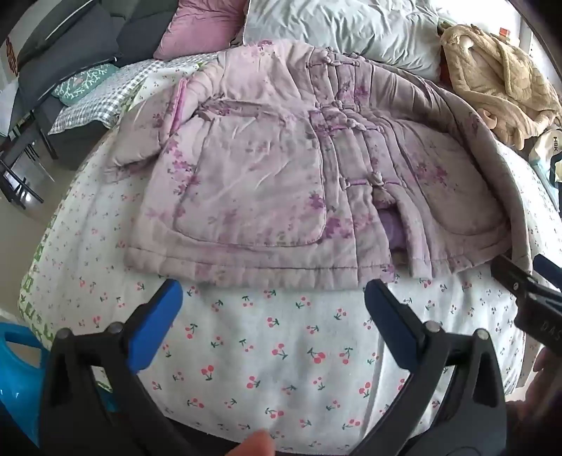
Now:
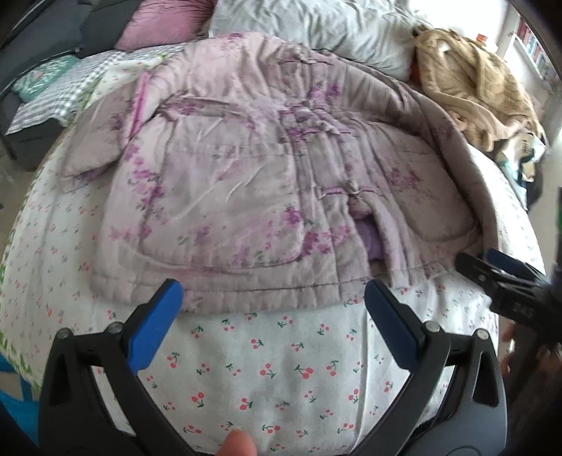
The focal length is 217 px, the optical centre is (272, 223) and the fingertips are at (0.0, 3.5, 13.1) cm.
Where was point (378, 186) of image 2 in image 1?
[404, 179]
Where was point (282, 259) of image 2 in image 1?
[303, 240]
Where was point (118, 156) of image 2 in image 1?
[159, 150]
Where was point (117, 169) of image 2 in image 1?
[157, 161]
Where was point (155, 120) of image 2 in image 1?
[193, 120]
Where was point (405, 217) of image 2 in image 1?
[430, 209]
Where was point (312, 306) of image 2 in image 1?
[329, 287]
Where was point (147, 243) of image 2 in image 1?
[180, 221]
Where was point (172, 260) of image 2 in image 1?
[201, 236]
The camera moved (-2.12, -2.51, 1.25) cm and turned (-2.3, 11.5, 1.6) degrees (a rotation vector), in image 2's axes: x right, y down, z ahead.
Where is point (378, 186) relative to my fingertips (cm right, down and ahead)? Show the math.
Match in image 1: (404, 179)
Lens distortion: too large to triangulate
Depth by eye ~ 27.0 cm
Right of the camera ~ 14.5 cm
Down from the camera ~ -5.0 cm
From the fingertips = (right, down, depth) - fingertips = (14.5, -5.0, 27.0) - (0.0, 3.5, 13.1) = (14.5, -8.5, 13.9) cm
Is that point where the fingertips would close? no
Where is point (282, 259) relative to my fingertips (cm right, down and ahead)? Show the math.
Match in image 1: (303, 240)
Lens distortion: small
Without the rotation = (303, 240) rotated by (2.3, -11.5, -1.6) degrees = (260, 231)
Shift in y = 231 - 259 = -28 px
Pixels from centre = 231 - 223 = 8 px
Depth = (focal length * move down - pixels from centre * move ahead) / shift = (217 * (-2.51) - 8 * 1.25) / (-28) = (-544.67 - 10) / (-28) = -554.67 / (-28) = 19.8 cm
Right of the camera = (x - centre x) * depth / focal length = (282 - 272) * 19.8 / 217 = 0.9 cm
Down from the camera = (y - centre y) * depth / focal length = (259 - 223) * 19.8 / 217 = 3.3 cm
From the fingertips = (right, down, depth) - fingertips = (0.9, 3.3, 19.8) - (0.0, 3.5, 13.1) = (0.9, -0.2, 6.7) cm
Is that point where the fingertips would close? no
